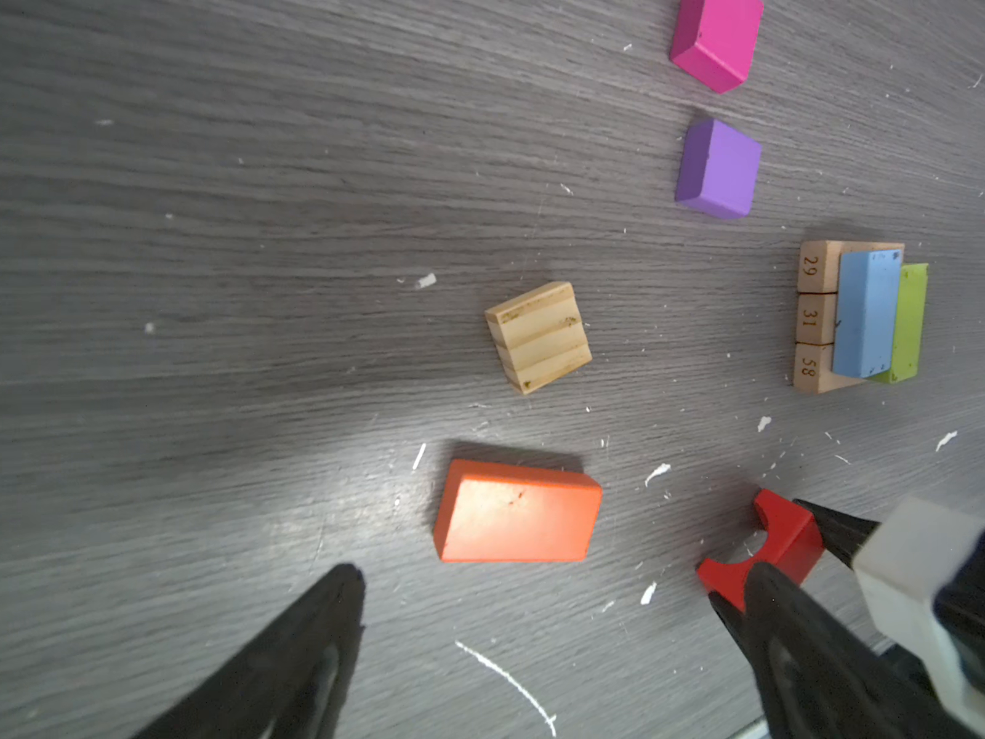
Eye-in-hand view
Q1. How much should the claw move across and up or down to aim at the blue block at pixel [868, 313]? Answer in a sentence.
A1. Lining up the fingers on the blue block at pixel [868, 313] means moving them 16.3 centimeters to the right and 1.1 centimeters up.

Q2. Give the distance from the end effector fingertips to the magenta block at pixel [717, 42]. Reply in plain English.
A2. Distance from the fingertips to the magenta block at pixel [717, 42]: 18.7 centimeters.

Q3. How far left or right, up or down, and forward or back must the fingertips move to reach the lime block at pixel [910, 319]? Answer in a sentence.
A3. My fingers reach the lime block at pixel [910, 319] once I move 20.0 centimeters to the right, 0.1 centimeters up and 14.5 centimeters forward.

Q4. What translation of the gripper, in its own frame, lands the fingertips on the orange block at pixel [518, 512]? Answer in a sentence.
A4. You'd move 0.9 centimeters to the left, 2.9 centimeters down and 4.9 centimeters forward.

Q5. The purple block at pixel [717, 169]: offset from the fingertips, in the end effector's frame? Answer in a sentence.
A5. You'd move 7.1 centimeters to the right, 7.4 centimeters up and 11.9 centimeters forward.

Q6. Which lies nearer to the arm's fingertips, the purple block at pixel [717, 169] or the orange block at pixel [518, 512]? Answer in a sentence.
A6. Measured against the purple block at pixel [717, 169] and the orange block at pixel [518, 512], the gripper tips sit closer to the orange block.

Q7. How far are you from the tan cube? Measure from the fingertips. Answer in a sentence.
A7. The Euclidean distance from the gripper fingertips to the tan cube is 7.5 centimeters.

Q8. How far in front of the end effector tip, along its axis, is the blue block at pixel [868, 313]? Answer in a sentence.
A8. Depth-wise, along the approach, the blue block at pixel [868, 313] lies in front of the fingers by 13.0 centimeters.

